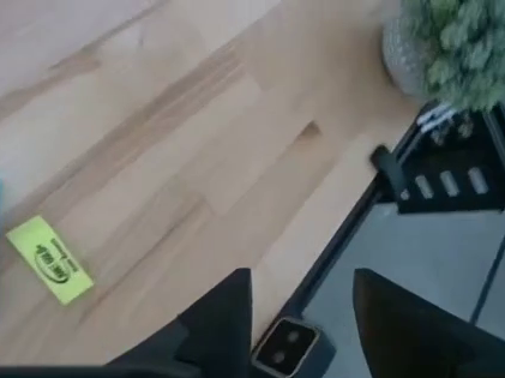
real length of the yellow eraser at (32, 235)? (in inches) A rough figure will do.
about 2 in

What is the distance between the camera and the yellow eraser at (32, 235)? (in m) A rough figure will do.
about 0.21 m

